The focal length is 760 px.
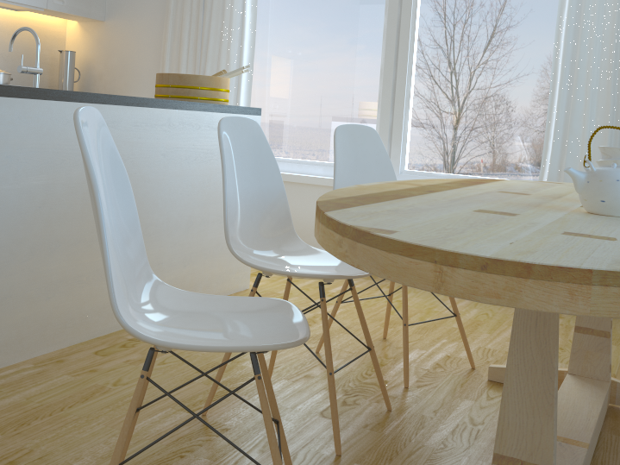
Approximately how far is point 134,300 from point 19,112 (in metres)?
1.14

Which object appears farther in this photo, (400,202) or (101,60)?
(101,60)

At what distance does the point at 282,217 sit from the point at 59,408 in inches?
35.9

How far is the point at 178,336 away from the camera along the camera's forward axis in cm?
155

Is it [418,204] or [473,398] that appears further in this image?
[473,398]

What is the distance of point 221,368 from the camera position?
2.33 metres

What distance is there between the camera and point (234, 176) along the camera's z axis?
93.0 inches

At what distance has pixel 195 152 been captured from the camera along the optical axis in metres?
3.43

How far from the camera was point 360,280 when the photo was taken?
14.7 feet

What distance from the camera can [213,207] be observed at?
3635 mm

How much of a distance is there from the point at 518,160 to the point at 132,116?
2.44m

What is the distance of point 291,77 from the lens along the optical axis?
507cm

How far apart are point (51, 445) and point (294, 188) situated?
3163mm

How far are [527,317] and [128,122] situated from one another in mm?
1929

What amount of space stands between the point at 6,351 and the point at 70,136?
30.4 inches

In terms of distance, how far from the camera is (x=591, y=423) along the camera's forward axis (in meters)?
2.30

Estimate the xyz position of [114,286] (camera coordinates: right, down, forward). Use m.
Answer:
(-0.38, 0.10, 1.46)

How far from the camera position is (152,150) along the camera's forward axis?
3.14 meters

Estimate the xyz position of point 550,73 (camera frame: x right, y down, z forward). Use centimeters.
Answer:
(137, -90, 436)

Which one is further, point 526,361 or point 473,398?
point 473,398

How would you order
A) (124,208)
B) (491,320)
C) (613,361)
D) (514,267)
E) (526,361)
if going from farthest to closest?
(491,320), (613,361), (124,208), (526,361), (514,267)

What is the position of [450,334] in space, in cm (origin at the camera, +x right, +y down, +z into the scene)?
(62, 45, 350)

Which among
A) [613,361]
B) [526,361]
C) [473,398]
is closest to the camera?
[526,361]
